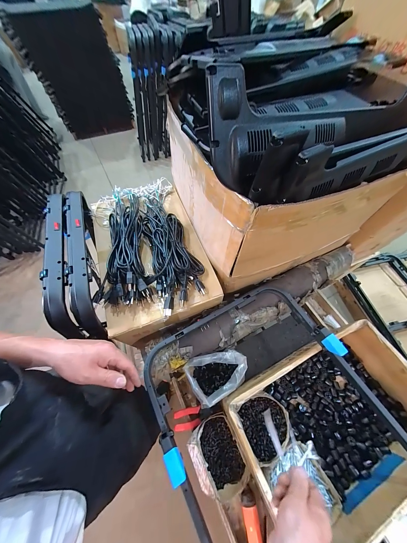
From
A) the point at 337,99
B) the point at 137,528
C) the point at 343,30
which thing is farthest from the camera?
the point at 137,528

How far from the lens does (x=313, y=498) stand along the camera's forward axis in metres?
0.327

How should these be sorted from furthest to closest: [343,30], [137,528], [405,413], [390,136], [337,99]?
1. [137,528]
2. [405,413]
3. [343,30]
4. [337,99]
5. [390,136]

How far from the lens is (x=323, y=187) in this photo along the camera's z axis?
0.337 m

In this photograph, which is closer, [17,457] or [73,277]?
[17,457]

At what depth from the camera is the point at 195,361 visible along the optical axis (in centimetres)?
56.8

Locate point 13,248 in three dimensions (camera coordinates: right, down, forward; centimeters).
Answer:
(-170.2, -20.7, 165.4)

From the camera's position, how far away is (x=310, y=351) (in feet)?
1.792

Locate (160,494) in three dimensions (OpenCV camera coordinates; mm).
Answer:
(-316, 1628, 1349)

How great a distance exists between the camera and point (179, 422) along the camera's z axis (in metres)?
0.601

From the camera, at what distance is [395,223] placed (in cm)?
61.5

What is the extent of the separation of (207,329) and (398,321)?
5.108 ft

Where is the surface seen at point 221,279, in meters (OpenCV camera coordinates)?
(0.061, 0.028, 0.620)

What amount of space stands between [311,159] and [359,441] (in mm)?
792

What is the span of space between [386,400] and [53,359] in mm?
938

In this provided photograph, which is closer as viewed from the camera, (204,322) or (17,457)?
(17,457)

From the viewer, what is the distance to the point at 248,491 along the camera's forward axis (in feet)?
1.779

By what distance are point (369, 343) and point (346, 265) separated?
0.904 ft

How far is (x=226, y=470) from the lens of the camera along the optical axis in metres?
0.543

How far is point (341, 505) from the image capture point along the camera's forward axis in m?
0.466

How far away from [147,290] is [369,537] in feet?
2.380

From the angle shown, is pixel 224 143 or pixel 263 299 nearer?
pixel 224 143

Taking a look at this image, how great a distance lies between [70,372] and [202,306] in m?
0.342
